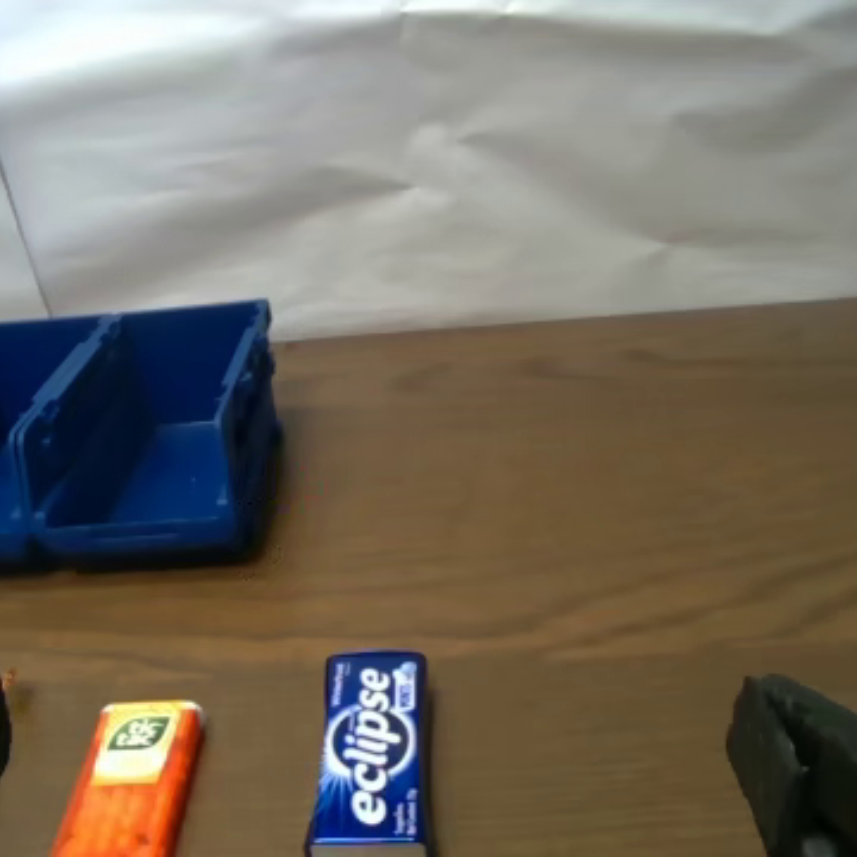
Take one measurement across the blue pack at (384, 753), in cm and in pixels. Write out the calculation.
Actual span ≈ 3.3 cm
Opposite edges: (322, 753), (420, 753)
Apparent span = 420 − 322 = 98 px
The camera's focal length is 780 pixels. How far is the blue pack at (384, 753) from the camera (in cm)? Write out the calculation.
Depth = focal length × actual span / apparent span = 780 × 3.3 / 98 = 26.3 cm
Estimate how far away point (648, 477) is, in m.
0.43
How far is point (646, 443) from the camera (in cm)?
45.6
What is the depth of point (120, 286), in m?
0.60
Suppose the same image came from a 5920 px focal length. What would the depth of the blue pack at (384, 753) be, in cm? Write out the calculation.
Depth = focal length × actual span / apparent span = 5920 × 3.3 / 98 = 199.3 cm
